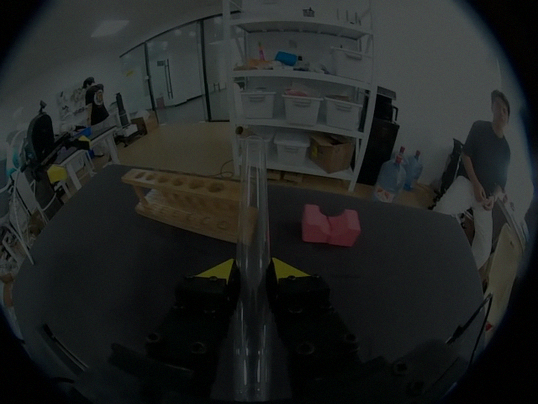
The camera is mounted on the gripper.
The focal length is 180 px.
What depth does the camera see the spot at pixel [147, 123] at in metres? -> 3.14 meters
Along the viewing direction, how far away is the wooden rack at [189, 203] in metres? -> 0.30 meters
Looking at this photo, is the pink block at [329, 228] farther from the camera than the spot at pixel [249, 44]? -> No
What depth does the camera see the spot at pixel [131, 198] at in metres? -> 0.34 meters
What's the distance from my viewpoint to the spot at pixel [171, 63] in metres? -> 3.01 meters
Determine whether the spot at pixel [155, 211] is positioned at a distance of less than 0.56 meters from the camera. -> Yes
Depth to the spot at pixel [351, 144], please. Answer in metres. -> 1.38 meters
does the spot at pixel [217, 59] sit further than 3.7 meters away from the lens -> No
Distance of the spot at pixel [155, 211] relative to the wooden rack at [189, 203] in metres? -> 0.07 meters
